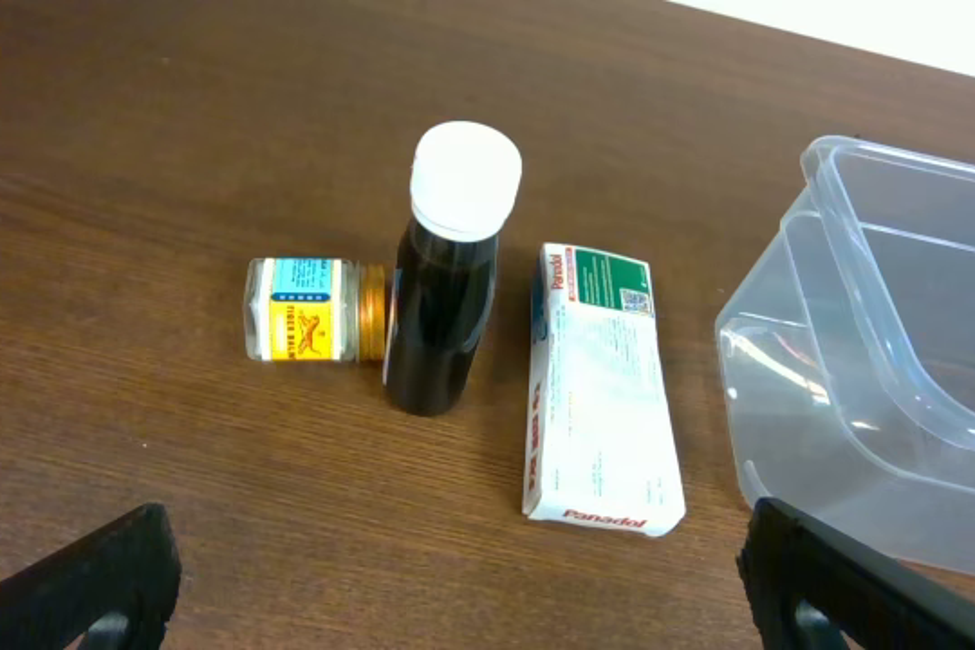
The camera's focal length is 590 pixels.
### The green label @ 611,277 is to the right of the end effector, true? (yes/no)
Yes

### Check the wrist cam and decide if the hand goes up or down to aim at the white cap @ 466,168.
Up, in the image.

### What's the straight-line gap from fingertip to the small yellow-labelled jar @ 313,297?
13.6cm, roughly.

### Does reaching the container @ 880,324 mean moving the hand left or right?
The answer is right.

### Report the depth value at the green label @ 611,277.
It's roughly 26.0cm from the lens.

